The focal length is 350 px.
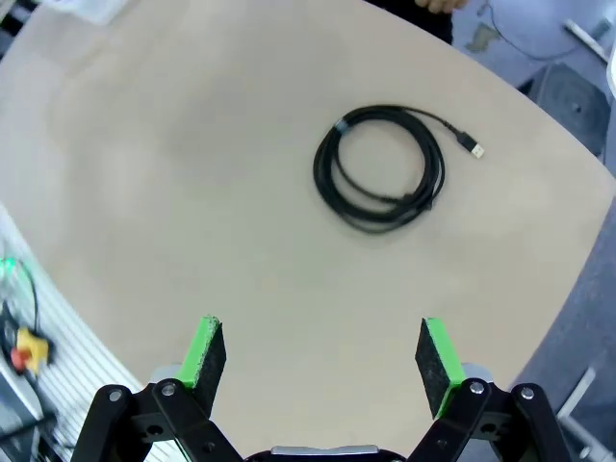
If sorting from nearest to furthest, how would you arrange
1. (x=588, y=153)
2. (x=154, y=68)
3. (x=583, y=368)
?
(x=588, y=153) < (x=154, y=68) < (x=583, y=368)

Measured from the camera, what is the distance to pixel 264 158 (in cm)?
40.3

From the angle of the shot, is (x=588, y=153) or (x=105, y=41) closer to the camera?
(x=588, y=153)

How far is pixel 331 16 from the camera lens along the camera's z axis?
0.400 m

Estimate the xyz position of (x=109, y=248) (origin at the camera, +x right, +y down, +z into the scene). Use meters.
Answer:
(-0.280, 0.016, 0.435)

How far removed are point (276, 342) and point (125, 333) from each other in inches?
8.66

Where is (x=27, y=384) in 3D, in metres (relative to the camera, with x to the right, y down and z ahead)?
(-0.707, 0.370, 0.611)

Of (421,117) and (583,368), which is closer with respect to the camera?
(421,117)

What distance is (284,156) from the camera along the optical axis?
39.9cm

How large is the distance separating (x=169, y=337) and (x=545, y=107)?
105.0cm

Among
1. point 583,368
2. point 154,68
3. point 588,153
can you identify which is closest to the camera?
point 588,153

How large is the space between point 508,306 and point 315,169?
273 millimetres

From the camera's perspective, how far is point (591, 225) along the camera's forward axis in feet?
1.095

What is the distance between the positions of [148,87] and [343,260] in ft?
1.212

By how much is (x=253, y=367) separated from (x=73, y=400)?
0.569m

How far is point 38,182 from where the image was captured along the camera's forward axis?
47.1 centimetres

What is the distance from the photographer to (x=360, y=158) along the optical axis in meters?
0.385

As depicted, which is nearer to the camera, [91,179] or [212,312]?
[212,312]

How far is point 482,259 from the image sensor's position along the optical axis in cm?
35.7

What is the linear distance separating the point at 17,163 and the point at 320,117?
0.578 meters

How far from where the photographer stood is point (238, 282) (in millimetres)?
401

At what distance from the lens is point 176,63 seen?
43.4cm

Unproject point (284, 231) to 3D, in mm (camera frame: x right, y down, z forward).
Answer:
(-27, -7, 394)
